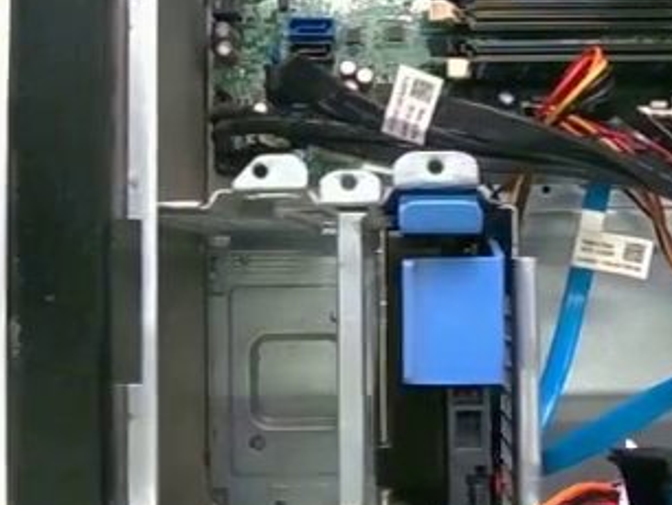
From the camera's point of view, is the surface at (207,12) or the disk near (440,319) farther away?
surface at (207,12)
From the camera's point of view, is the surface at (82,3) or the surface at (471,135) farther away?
surface at (471,135)
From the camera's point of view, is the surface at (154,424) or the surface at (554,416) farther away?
surface at (554,416)
